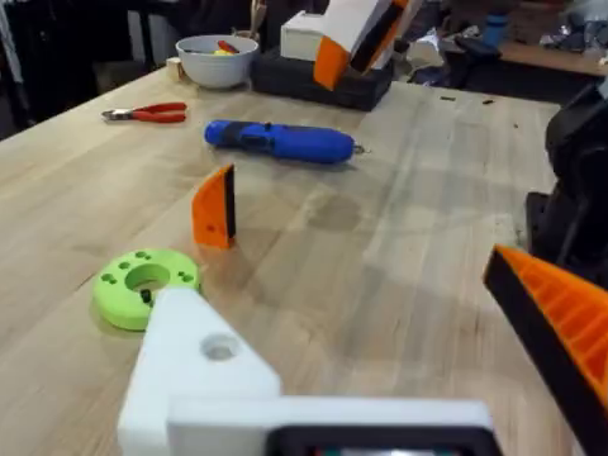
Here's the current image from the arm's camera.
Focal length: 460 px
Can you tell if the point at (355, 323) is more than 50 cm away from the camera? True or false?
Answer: false
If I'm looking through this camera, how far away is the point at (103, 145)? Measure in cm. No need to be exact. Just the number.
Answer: 65
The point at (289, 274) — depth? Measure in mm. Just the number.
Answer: 436
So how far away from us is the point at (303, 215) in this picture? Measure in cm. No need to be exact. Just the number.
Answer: 52
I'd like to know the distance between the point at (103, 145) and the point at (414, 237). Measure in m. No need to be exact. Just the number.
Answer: 0.45
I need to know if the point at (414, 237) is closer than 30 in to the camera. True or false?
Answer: true
